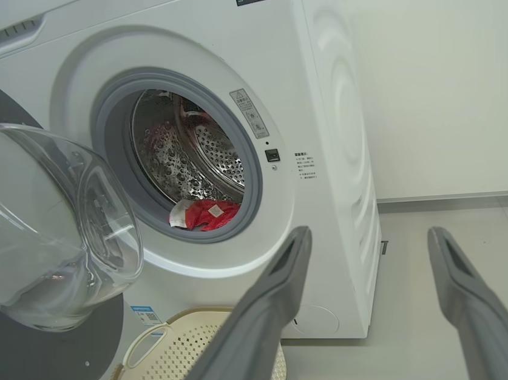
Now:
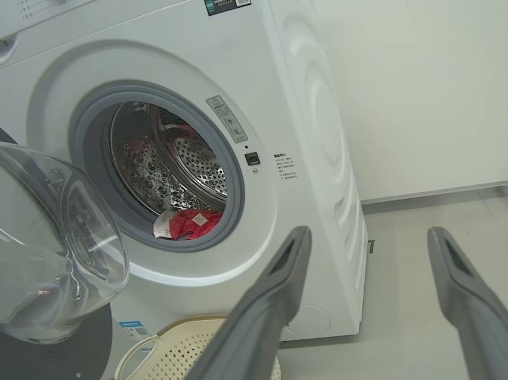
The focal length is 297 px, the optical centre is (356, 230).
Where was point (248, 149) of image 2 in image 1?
[269, 145]
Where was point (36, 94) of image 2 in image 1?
[59, 76]
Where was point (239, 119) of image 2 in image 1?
[261, 114]
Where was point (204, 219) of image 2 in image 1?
[220, 211]
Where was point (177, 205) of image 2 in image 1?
[194, 193]
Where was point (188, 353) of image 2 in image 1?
[196, 342]
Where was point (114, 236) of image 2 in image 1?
[130, 225]
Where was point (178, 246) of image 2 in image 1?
[193, 237]
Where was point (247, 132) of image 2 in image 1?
[269, 128]
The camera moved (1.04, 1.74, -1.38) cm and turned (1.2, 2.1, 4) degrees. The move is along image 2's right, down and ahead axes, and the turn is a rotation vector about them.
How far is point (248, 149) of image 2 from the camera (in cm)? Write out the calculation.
Match in image 1: (269, 145)
Lens distortion: small
With the camera's turn undone = (269, 145) rotated by (-1.2, -2.1, -4) degrees = (252, 157)
Shift in y = 157 - 149 = 8 px, too small to triangulate
Estimated depth: about 49.2 cm
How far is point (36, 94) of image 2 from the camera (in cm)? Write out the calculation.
Match in image 1: (59, 76)
Lens distortion: too large to triangulate
Estimated depth: about 42.9 cm
